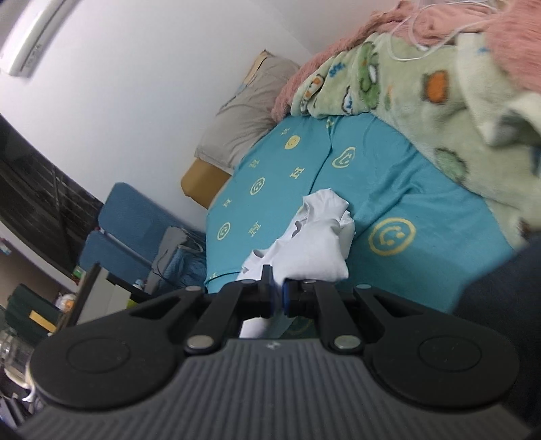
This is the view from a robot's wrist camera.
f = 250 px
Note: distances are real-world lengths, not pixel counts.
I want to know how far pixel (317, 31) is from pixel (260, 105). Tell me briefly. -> approx 0.495 m
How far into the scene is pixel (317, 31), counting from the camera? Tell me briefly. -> I'd say 1.023 m.
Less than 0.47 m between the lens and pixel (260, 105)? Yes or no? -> No.
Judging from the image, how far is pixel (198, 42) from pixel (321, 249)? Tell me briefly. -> Just about 1.462 m.
